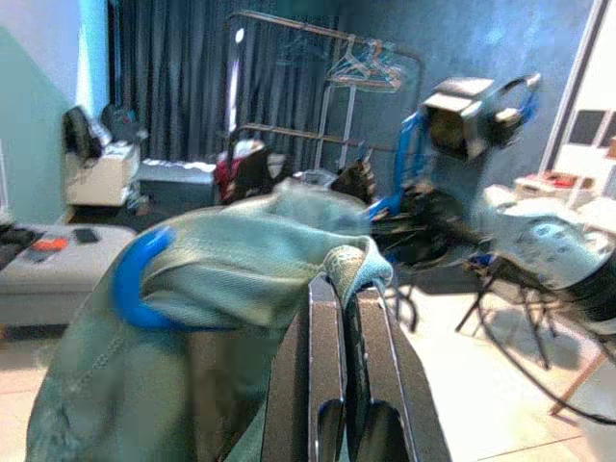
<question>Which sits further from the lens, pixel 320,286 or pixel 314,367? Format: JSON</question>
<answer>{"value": "pixel 320,286"}</answer>
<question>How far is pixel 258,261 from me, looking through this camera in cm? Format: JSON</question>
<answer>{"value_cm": 12.4}</answer>
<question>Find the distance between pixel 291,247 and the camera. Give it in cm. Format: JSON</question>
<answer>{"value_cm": 12.9}</answer>
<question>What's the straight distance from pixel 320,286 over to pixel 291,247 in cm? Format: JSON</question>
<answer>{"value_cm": 4.0}</answer>
